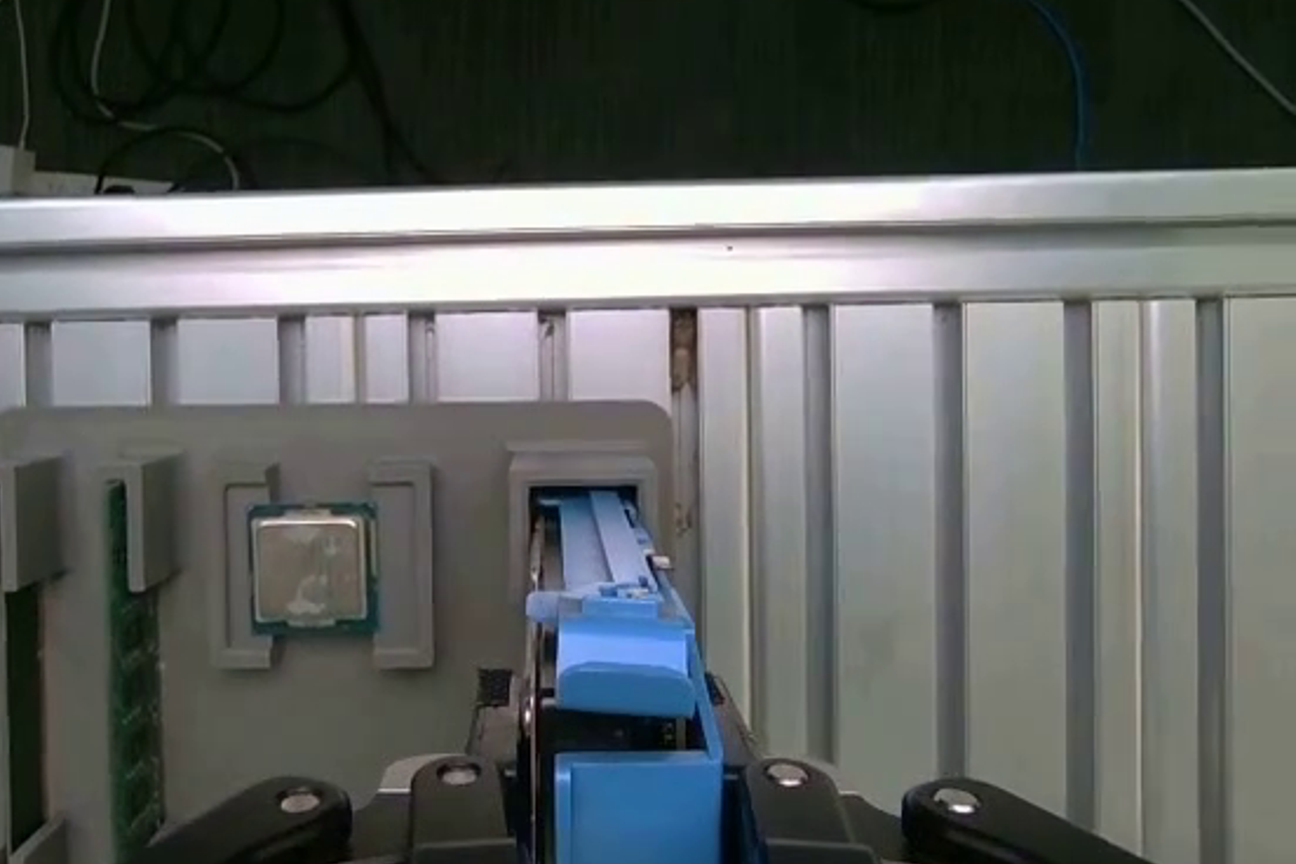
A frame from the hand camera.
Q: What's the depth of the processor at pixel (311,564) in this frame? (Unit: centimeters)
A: 26.5
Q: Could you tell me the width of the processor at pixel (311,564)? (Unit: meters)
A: 0.037
